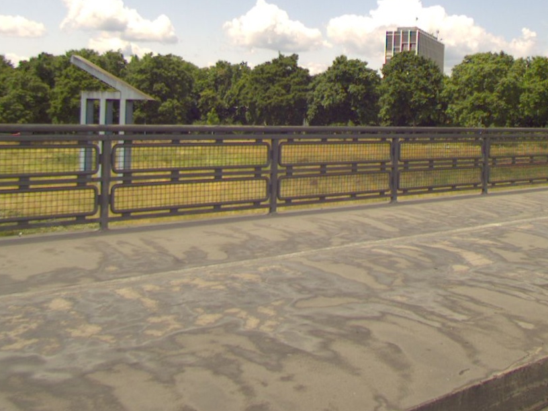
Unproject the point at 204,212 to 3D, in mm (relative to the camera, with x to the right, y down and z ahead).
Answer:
(-786, 65, 7628)

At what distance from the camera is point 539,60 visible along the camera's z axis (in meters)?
76.9

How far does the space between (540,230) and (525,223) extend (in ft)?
1.45

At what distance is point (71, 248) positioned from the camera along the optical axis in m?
38.2

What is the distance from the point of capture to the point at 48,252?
38.3m

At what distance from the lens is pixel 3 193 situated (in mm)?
6275

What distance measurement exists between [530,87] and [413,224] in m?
76.4

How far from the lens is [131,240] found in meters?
39.5

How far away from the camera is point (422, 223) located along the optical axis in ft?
25.7

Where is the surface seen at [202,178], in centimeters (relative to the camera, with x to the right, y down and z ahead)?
(-80, -30, 752)

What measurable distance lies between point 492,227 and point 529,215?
124cm

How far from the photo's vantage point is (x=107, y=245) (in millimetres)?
36902

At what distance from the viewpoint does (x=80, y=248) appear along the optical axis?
37.7m

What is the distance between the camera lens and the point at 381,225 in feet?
24.9

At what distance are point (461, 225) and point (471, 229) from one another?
0.72 ft

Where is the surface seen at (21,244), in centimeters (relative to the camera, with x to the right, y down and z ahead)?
(-1410, 202, 3789)
